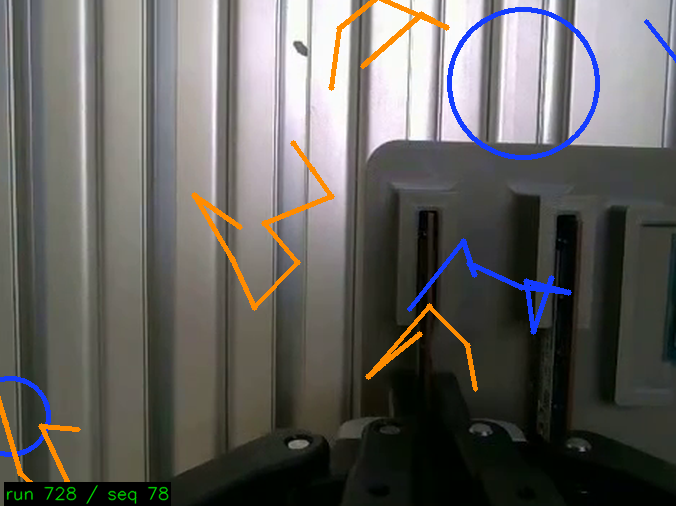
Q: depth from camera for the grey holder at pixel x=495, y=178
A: 16.2 centimetres
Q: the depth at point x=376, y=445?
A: 11.3 centimetres
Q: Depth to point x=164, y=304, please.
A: 17.9 centimetres
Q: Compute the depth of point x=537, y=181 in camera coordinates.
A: 16.1 centimetres
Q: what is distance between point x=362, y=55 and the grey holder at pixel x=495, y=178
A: 5.4 centimetres
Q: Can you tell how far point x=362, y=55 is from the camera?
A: 16.8 centimetres
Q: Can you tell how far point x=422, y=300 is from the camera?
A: 15.8 centimetres
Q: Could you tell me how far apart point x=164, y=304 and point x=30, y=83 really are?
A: 7.7 centimetres
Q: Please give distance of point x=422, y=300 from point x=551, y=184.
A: 5.1 centimetres
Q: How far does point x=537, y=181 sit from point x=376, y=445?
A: 9.1 centimetres
